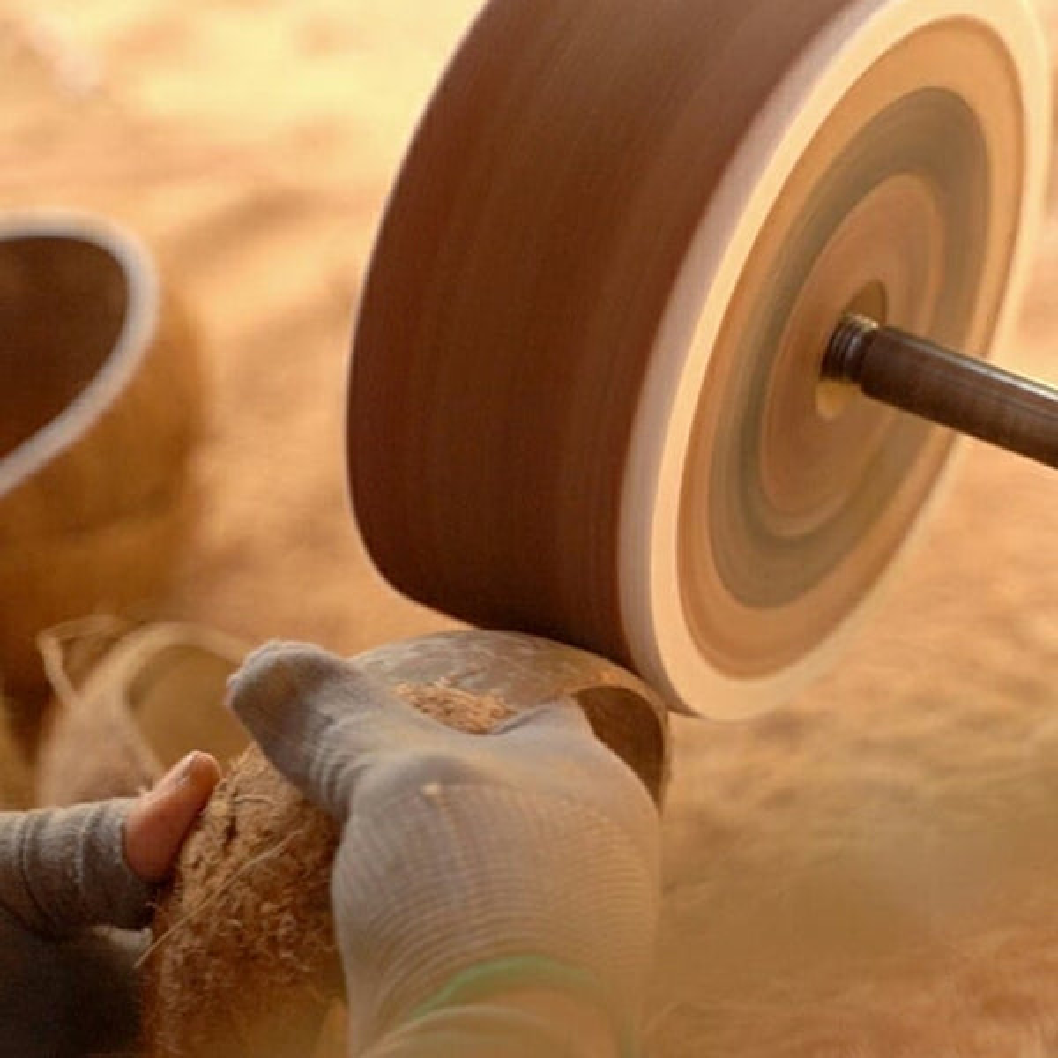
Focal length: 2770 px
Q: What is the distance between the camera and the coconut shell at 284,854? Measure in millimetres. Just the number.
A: 623
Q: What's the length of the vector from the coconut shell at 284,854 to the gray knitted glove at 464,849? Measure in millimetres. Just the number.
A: 56
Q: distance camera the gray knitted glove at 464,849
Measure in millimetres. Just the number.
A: 586
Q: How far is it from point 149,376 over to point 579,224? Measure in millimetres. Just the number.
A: 204
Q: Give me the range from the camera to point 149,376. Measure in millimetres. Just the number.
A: 825
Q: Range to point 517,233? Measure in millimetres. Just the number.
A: 672
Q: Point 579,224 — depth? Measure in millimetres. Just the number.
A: 667
